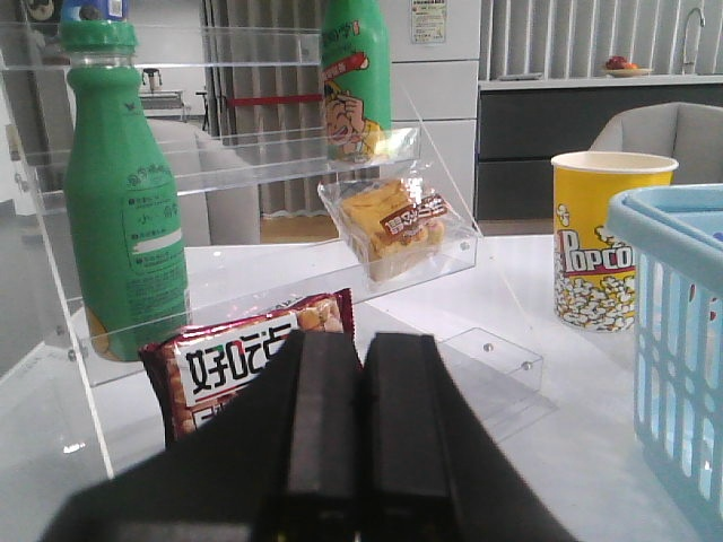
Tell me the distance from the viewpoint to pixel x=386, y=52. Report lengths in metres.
The camera sees pixel x=386, y=52 at a depth of 0.51 m.
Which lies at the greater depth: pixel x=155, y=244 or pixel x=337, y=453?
Given pixel x=155, y=244 and pixel x=337, y=453, the farther one from the lens is pixel x=155, y=244.
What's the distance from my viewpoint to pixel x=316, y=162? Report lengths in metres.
The camera is separated from pixel x=316, y=162 by 0.49 m.
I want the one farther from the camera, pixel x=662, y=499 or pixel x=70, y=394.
Seen from the camera, of pixel x=662, y=499 and pixel x=70, y=394 the further one is pixel x=70, y=394.
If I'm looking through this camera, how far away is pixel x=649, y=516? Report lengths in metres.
Pixel x=649, y=516 lies at roughly 0.36 m from the camera.
